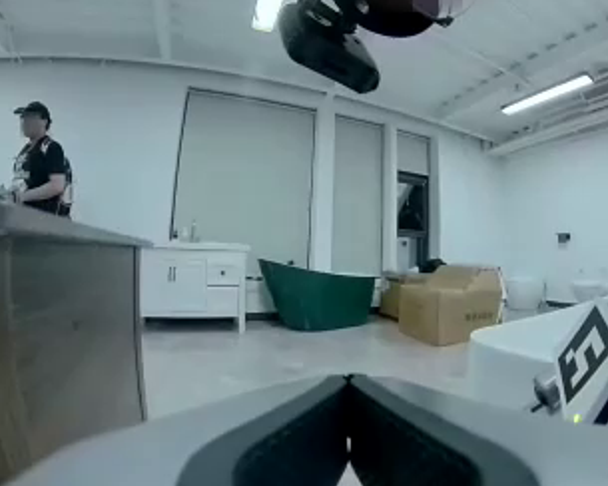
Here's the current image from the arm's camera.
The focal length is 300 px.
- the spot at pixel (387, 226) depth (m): 3.81
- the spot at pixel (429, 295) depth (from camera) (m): 2.36
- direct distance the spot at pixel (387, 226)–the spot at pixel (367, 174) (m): 0.73
